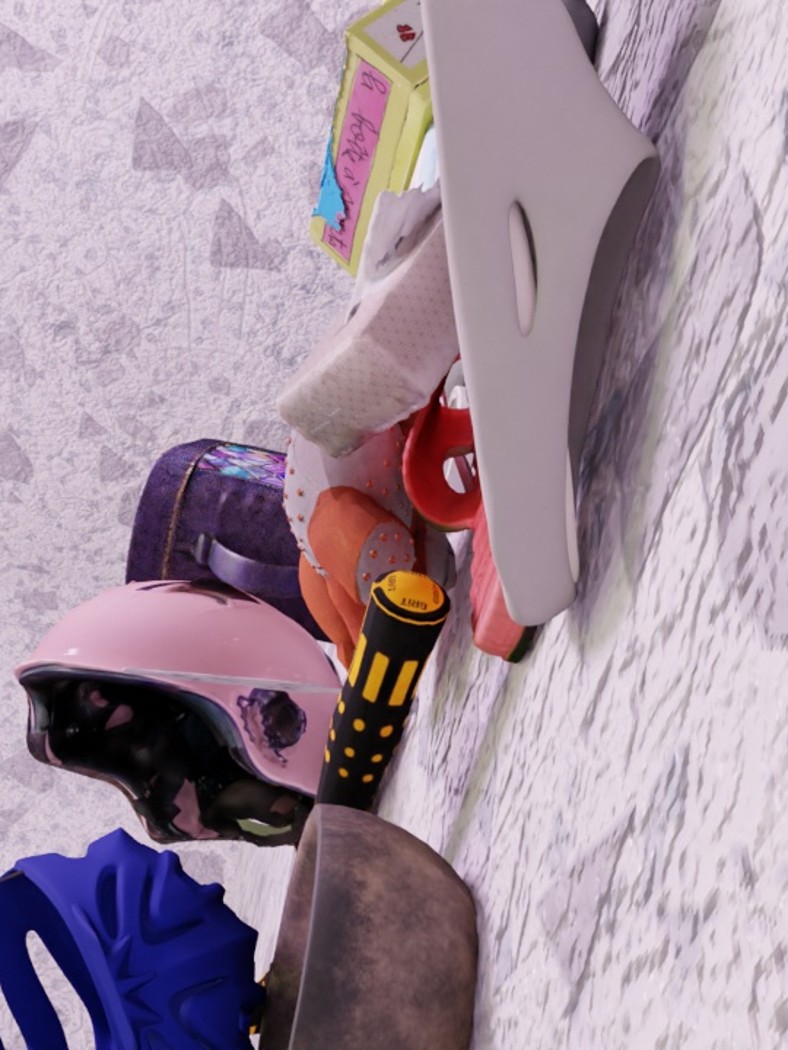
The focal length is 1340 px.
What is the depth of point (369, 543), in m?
0.69
